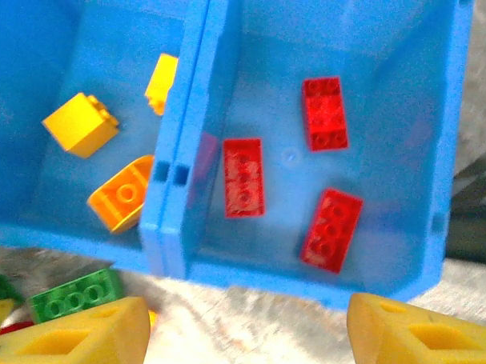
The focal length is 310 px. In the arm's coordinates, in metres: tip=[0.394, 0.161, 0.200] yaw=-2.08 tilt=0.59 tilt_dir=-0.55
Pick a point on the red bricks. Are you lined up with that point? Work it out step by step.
Red bricks: pixel (324, 112)
Going straight down, the gripper lands at: (242, 269)
Error right in the picture ≈ 0.072 m
Error up in the picture ≈ 0.126 m
Picture right, in the arm's axes = (cos(yaw), sin(yaw)) = (cos(-2.08), sin(-2.08)) = (-0.487, -0.873)
Picture up, in the arm's axes = (-sin(yaw), cos(yaw)) = (0.873, -0.487)
Move = error right · picture right + error up · picture up = 0.072 · (-0.487, -0.873) + 0.126 · (0.873, -0.487) = (0.075, -0.124) m
Goal = tip + move = (0.394, 0.161) + (0.075, -0.124) = (0.469, 0.037) m
Length of the move = √(0.075² + (-0.124)²) = 0.145 m
Lined up (within 0.02 m)? 0.145 ≥ 0.02, so no
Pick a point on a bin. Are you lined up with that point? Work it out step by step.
Bin: pixel (174, 172)
Going straight down, the gripper lands at: (242, 269)
Error right in the picture ≈ -0.037 m
Error up in the picture ≈ 0.056 m
Picture right, in the arm's axes = (cos(yaw), sin(yaw)) = (cos(-2.08), sin(-2.08)) = (-0.487, -0.873)
Picture up, in the arm's axes = (-sin(yaw), cos(yaw)) = (0.873, -0.487)
Move = error right · picture right + error up · picture up = -0.037 · (-0.487, -0.873) + 0.056 · (0.873, -0.487) = (0.067, 0.005) m
Goal = tip + move = (0.394, 0.161) + (0.067, 0.005) = (0.461, 0.166) m
Length of the move = √(0.067² + 0.005²) = 0.067 m
Lined up (within 0.02 m)? 0.067 ≥ 0.02, so no
